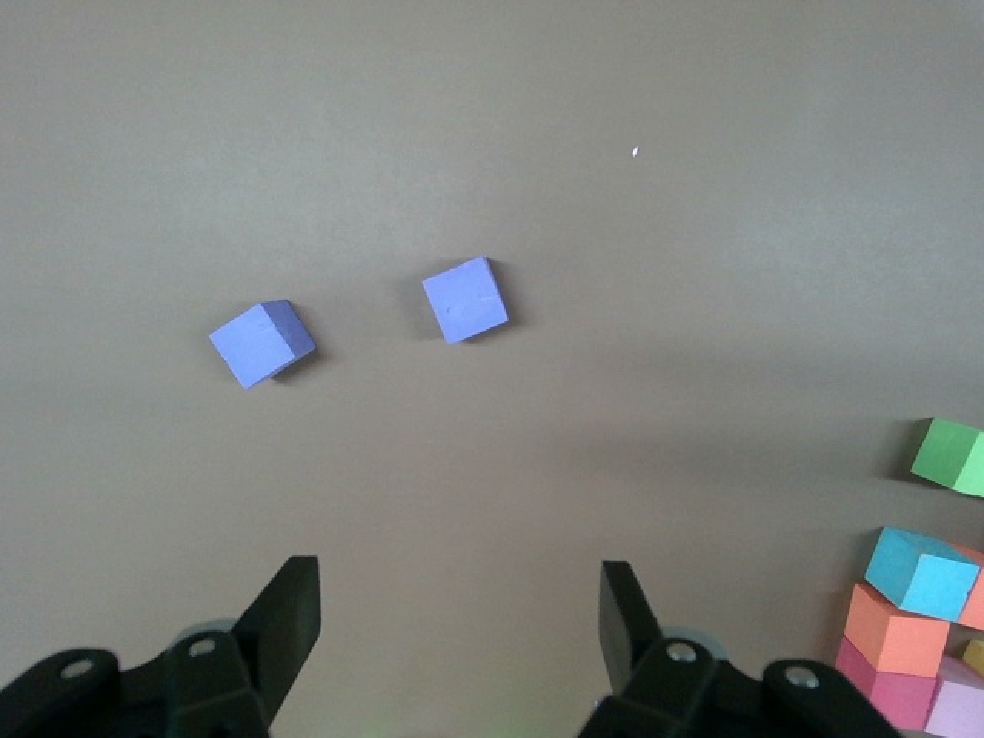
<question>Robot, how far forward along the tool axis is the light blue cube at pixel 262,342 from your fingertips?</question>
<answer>The forward distance from the fingertips along the gripper's axis to the light blue cube at pixel 262,342 is 38.6cm.</answer>
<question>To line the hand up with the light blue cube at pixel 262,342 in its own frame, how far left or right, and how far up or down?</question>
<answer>The alignment correction needed for the light blue cube at pixel 262,342 in the gripper frame is 20.5cm to the left and 5.9cm up.</answer>
